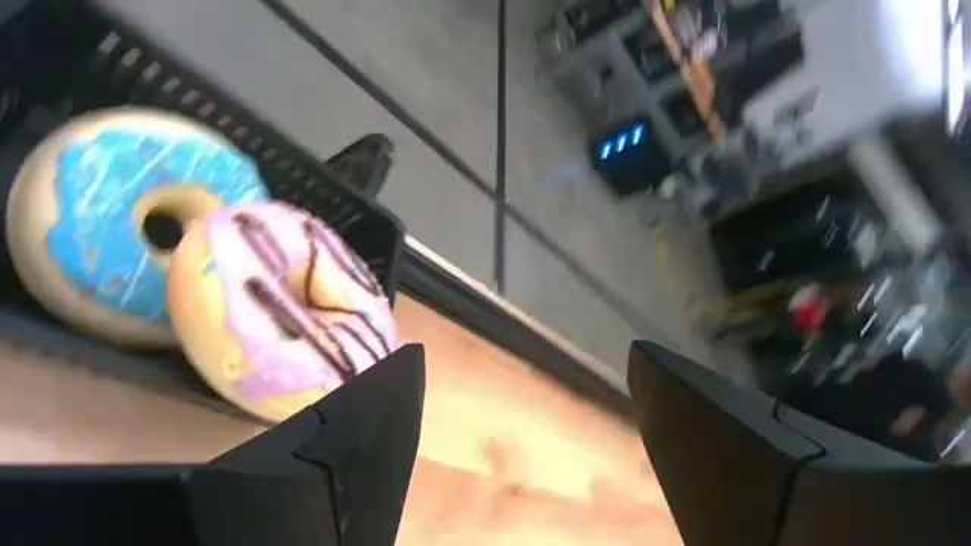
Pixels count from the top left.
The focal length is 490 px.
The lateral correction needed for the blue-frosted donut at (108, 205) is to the left.
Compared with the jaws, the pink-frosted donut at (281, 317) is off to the left.
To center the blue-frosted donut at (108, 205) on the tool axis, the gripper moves 13.2cm to the left and 2.4cm up.
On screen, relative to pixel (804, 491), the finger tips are higher.
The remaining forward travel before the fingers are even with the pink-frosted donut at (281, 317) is 4.0cm.
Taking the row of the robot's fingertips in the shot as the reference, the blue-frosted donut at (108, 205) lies above it.
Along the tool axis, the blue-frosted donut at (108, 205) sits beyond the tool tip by 5.7cm.
